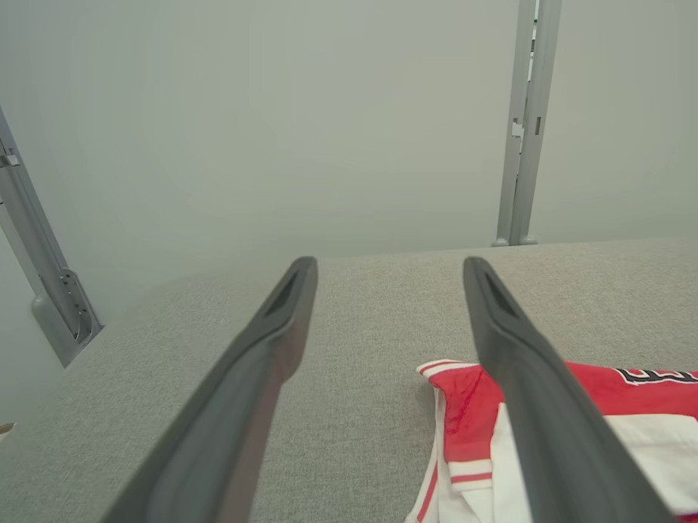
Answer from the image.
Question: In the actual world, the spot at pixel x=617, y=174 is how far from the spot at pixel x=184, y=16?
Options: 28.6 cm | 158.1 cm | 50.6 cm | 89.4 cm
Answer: 89.4 cm

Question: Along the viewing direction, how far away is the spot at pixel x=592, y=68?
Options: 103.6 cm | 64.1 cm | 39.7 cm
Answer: 64.1 cm

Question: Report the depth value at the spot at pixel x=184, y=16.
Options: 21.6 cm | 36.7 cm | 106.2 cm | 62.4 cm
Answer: 62.4 cm

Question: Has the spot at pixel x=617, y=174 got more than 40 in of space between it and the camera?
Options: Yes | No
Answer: No

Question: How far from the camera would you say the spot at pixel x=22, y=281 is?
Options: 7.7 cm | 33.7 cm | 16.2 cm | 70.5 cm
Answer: 70.5 cm

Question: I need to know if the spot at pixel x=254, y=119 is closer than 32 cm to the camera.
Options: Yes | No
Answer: No

